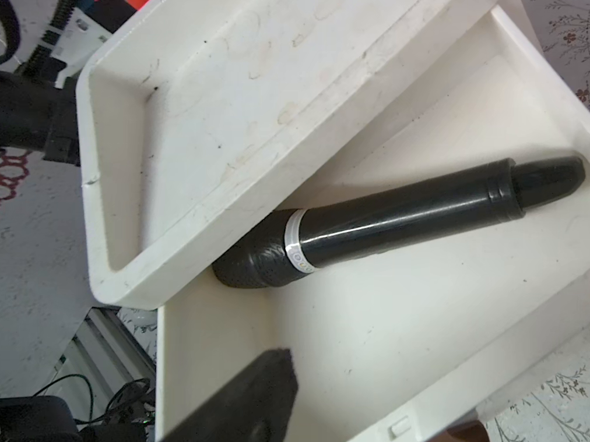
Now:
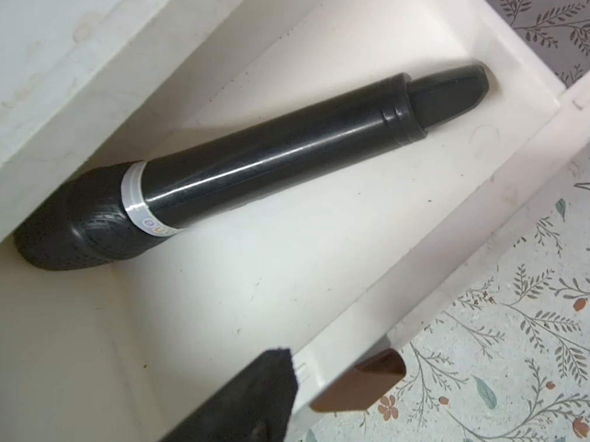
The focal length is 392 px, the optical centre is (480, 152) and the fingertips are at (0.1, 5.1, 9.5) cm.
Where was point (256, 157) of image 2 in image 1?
[383, 218]
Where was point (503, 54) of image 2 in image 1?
out of view
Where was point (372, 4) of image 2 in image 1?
[489, 97]
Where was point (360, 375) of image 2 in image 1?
[451, 440]
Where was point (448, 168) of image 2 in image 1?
[543, 251]
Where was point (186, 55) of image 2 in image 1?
[348, 139]
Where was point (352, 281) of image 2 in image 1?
[449, 346]
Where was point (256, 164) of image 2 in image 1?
[382, 223]
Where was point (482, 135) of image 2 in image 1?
[578, 226]
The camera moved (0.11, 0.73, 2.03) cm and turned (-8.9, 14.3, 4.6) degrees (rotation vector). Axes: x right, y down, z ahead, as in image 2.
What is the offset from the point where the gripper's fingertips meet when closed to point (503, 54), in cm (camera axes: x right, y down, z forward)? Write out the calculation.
In image 1: out of view, so can't triangulate
Depth by eye: about 14.5 cm
Right of the camera: about 0.8 cm
Down from the camera: about -3.4 cm
Offset = (right, down, depth) - fingertips = (0.8, -3.4, 14.5) - (0.1, 5.1, 9.5) = (0.7, -8.5, 5.0) cm
Would closing now pinch that exact spot? no
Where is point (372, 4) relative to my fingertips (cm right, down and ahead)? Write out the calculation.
In image 1: (489, 97)
Lens distortion: small, but non-square pixels can throw off triangulation
Depth by eye: about 21.6 cm
Right of the camera: about -6.0 cm
Down from the camera: about -7.6 cm
Offset = (right, down, depth) - fingertips = (-6.0, -7.6, 21.6) - (0.1, 5.1, 9.5) = (-6.1, -12.7, 12.1) cm
Would closing now pinch that exact spot? no
